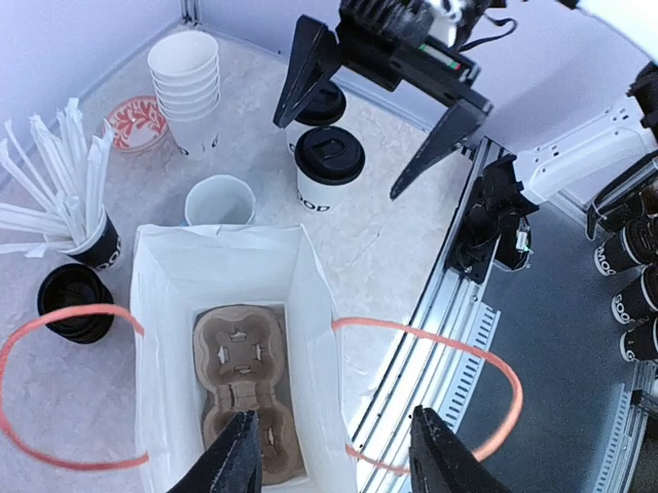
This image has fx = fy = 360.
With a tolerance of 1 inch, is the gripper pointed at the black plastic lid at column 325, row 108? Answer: no
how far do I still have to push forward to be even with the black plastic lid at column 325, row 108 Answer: That'd be 17.1 inches.
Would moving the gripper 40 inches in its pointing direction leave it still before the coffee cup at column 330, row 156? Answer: no
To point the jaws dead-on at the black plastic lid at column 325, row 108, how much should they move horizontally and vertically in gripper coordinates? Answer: Move 0.2 inches left and 2.0 inches up.
